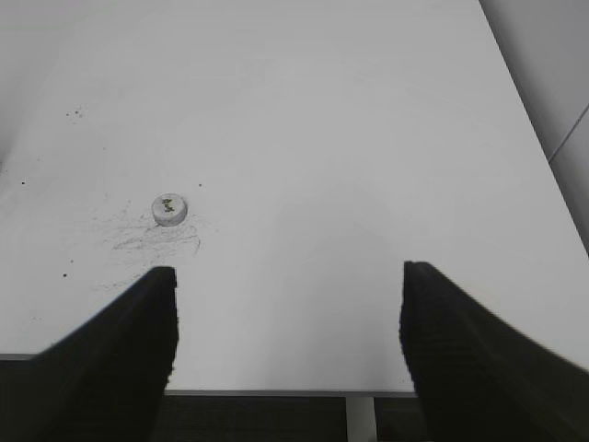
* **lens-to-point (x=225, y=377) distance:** 32.3 cm
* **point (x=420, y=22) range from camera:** 58.4 cm
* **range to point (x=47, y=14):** 57.7 cm
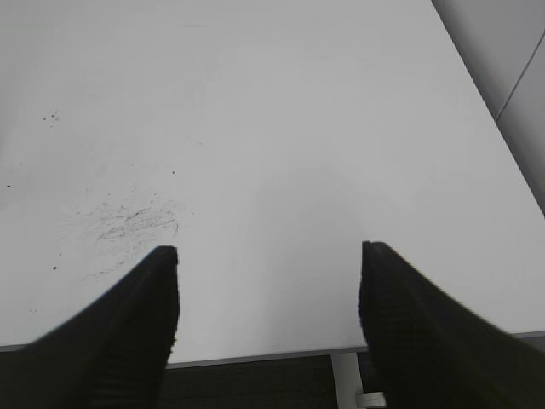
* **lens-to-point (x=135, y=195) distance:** 40.5 cm
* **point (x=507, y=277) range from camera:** 34.6 cm
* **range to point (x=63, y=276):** 35.8 cm
